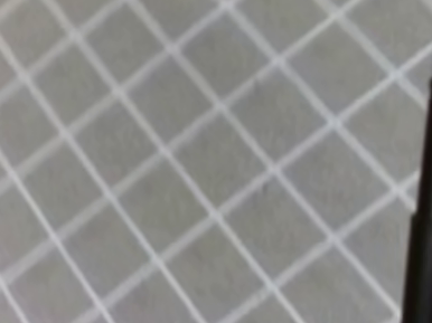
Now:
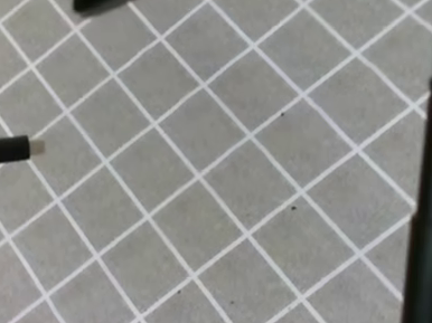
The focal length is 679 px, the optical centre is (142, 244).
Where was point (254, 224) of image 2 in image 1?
[223, 205]
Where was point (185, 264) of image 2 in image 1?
[149, 248]
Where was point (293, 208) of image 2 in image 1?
[265, 188]
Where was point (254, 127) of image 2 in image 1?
[225, 97]
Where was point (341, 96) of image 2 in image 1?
[321, 63]
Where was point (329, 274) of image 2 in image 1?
[303, 261]
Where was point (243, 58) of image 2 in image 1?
[215, 19]
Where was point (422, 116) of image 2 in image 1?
[409, 86]
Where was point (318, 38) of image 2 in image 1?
out of view
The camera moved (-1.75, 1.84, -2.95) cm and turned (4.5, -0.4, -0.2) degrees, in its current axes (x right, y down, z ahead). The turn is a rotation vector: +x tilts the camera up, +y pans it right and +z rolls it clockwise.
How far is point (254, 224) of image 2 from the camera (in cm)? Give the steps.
Same point in image 1: (223, 205)
Lens distortion: small
Corrected for the turn = (223, 205) rotated by (-4.5, 0.4, 0.2) degrees = (228, 259)
Parallax in y = 259 − 224 = 35 px
Pixels from centre = 259 − 244 = 15 px
Depth = (focal length × move down − pixels from centre × move ahead) ÷ parallax = (679 × 1.84 − 15 × (-2.95)) ÷ 35 = (1249.36 − (-44.25)) ÷ 35 = 1293.61 ÷ 35 = 37.0 cm
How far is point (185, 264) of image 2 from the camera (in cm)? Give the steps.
Same point in image 1: (149, 248)
Lens distortion: small
Corrected for the turn = (149, 248) rotated by (-4.5, 0.4, 0.2) degrees = (154, 302)
Parallax in y = 302 − 264 = 38 px
Pixels from centre = 302 − 244 = 58 px
Depth = (focal length × move down − pixels from centre × move ahead) ÷ parallax = (679 × 1.84 − 58 × (-2.95)) ÷ 38 = (1249.36 − (-171.1)) ÷ 38 = 1420.46 ÷ 38 = 37.4 cm
